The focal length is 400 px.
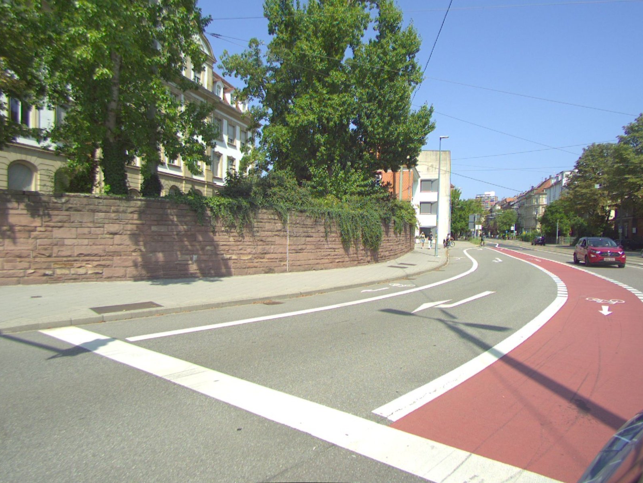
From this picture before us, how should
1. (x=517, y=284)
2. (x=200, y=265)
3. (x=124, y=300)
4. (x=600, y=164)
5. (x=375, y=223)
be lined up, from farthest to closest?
(x=600, y=164) → (x=375, y=223) → (x=517, y=284) → (x=200, y=265) → (x=124, y=300)

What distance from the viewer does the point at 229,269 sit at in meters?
13.2

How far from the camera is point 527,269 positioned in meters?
19.2

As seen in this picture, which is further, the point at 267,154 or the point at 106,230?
the point at 267,154

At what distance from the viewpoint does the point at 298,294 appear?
424 inches

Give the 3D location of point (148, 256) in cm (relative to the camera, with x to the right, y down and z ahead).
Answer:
(-512, 42, 1161)

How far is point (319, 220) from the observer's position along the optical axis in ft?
52.9

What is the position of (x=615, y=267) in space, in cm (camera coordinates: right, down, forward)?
(1469, 127, 2064)

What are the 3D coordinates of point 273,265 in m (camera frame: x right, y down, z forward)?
(-1.75, 0.85, 14.46)

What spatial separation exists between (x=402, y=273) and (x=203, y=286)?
8441 millimetres

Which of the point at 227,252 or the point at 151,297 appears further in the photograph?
the point at 227,252

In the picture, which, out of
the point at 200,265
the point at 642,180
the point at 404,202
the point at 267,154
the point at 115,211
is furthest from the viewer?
the point at 642,180

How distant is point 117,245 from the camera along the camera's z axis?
11087 millimetres

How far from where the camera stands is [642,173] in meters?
45.8

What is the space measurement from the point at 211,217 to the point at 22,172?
2003 centimetres

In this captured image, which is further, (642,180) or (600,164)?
(600,164)

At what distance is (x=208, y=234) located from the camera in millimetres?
12682

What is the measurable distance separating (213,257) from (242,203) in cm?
198

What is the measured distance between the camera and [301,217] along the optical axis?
15422 mm

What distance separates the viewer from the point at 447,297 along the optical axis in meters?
10.5

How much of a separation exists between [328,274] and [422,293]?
13.7 ft

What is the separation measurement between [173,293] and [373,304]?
189 inches

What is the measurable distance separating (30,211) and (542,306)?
41.3ft
